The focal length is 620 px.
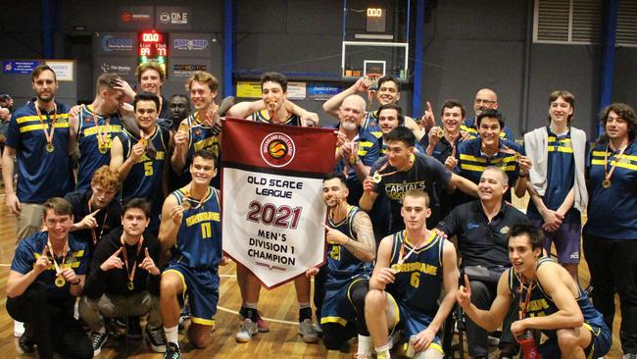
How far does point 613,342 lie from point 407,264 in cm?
193

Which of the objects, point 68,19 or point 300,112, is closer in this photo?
point 300,112

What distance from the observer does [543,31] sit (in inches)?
555

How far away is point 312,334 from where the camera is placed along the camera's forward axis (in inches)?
181

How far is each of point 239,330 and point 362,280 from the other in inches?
42.2

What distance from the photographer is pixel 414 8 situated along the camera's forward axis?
45.9ft

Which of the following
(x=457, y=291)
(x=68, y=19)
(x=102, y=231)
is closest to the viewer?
(x=457, y=291)

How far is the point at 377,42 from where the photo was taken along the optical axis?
542 inches

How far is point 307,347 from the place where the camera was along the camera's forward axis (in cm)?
450

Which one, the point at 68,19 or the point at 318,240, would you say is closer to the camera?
the point at 318,240

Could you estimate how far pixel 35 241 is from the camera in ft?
13.2

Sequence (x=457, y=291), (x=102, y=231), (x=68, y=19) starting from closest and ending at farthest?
(x=457, y=291) → (x=102, y=231) → (x=68, y=19)

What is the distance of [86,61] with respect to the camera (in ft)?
48.4

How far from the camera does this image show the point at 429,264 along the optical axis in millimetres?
3936

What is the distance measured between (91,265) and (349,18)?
11.0 metres

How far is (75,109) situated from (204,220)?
129cm

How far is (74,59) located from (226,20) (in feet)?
12.6

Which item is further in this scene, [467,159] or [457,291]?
[467,159]

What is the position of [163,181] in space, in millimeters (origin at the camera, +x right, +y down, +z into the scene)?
(-1177, 19, 4730)

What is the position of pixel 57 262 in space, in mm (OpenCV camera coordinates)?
(-1700, 539, 4062)

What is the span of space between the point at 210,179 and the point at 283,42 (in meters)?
10.4

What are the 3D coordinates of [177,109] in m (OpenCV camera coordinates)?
(-1.10, -0.55, 4.90)

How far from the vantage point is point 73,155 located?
4.83 m
